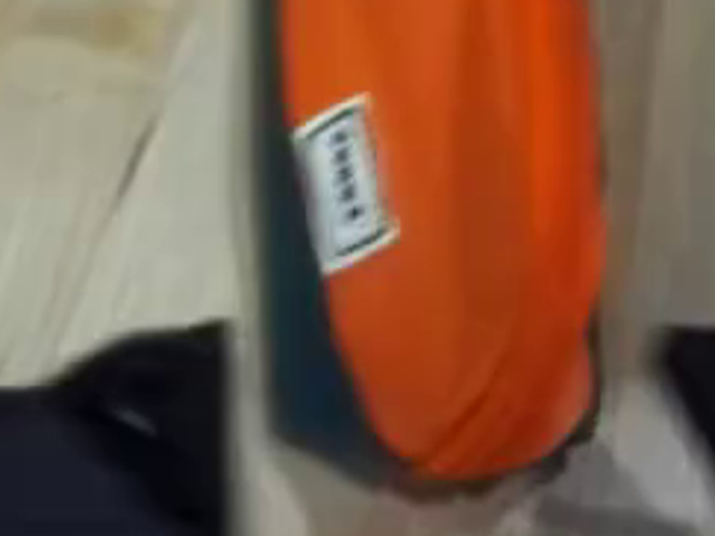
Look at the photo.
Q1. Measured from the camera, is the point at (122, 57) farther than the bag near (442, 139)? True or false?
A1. true

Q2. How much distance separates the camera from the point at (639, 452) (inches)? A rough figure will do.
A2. about 11 in

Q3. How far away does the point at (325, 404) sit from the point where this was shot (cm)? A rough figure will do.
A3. about 24 cm

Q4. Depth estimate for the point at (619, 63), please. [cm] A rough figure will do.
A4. about 33 cm

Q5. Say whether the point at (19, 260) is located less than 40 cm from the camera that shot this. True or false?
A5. true

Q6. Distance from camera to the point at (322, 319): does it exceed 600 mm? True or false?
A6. false

